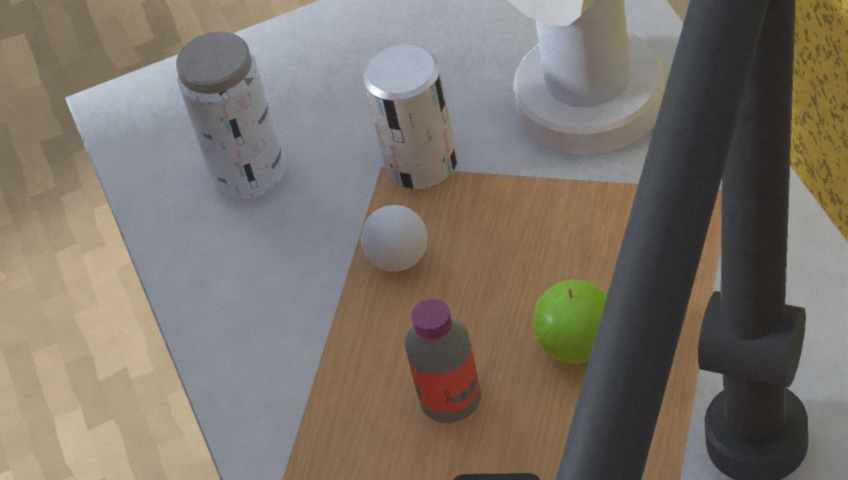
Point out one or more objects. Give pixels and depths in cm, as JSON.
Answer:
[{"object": "can", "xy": [411, 116], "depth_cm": 174.3}, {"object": "jar", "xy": [230, 115], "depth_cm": 175.5}]

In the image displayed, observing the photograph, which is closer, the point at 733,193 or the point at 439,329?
the point at 733,193

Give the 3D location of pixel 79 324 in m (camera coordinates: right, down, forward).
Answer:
(-0.449, 0.110, 2.674)

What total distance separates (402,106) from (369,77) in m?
0.039

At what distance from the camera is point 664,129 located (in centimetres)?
117.4

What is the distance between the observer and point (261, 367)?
1.715 metres

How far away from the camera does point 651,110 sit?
5.919 feet

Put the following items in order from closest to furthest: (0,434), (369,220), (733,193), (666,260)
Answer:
(666,260) → (733,193) → (369,220) → (0,434)

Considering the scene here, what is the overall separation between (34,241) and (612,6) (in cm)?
127.3

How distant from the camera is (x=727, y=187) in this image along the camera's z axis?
1.386 m

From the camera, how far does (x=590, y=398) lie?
1.120 metres

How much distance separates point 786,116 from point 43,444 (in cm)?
144.7

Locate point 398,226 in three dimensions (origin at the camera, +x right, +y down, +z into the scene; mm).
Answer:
(-21, -11, 1721)

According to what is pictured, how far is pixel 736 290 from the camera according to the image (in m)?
1.436

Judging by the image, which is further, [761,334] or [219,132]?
[219,132]

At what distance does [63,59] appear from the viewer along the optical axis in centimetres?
301.3

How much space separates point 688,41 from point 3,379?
5.333 feet

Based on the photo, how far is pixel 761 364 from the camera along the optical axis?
1462 mm
